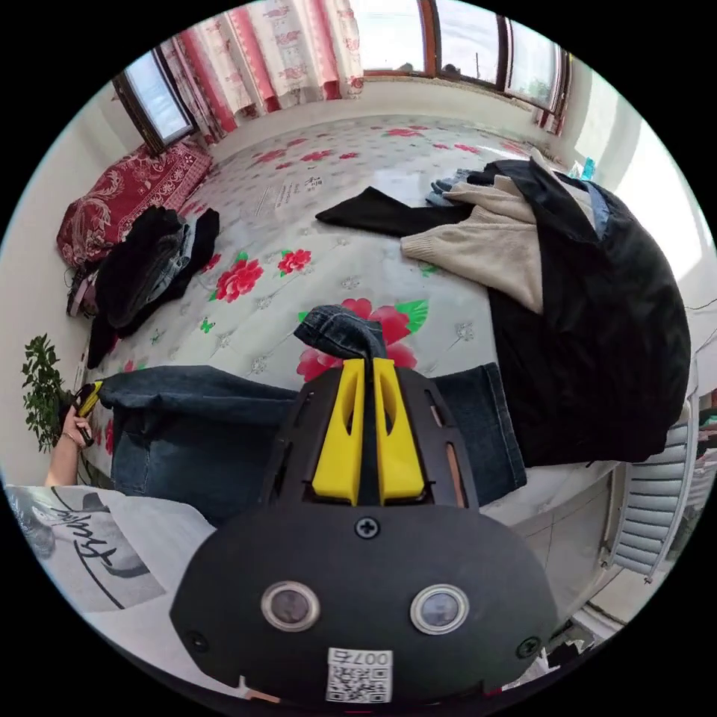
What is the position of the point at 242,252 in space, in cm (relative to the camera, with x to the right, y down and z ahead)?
(-48.5, -48.4, 72.7)

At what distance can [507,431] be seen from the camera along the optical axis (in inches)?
16.20

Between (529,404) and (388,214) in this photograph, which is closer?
(529,404)

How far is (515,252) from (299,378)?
0.746 meters

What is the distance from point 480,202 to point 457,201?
11.1 centimetres

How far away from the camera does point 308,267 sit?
63.8cm

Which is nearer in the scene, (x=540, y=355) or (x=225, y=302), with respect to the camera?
(x=540, y=355)

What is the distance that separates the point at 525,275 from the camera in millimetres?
476

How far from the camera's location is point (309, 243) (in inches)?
26.60

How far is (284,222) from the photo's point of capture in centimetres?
74.6

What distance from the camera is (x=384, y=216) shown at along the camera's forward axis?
0.649 meters

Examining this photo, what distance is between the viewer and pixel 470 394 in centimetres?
45.8

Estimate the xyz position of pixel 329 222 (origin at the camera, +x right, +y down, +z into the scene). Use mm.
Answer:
(-108, -559, 689)

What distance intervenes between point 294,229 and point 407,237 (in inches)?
17.87

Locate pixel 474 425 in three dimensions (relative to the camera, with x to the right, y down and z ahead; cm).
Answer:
(27.1, 13.1, 43.6)

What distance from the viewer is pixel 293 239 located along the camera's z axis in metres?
0.698

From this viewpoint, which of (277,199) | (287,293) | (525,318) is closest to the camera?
(525,318)

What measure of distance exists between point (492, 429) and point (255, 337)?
683 millimetres

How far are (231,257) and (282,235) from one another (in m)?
0.244

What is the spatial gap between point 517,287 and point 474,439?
442 mm

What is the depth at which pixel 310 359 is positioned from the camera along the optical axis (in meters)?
0.537

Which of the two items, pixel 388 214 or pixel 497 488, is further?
pixel 388 214

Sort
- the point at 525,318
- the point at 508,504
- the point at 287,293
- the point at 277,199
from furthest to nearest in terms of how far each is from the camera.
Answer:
1. the point at 277,199
2. the point at 287,293
3. the point at 525,318
4. the point at 508,504
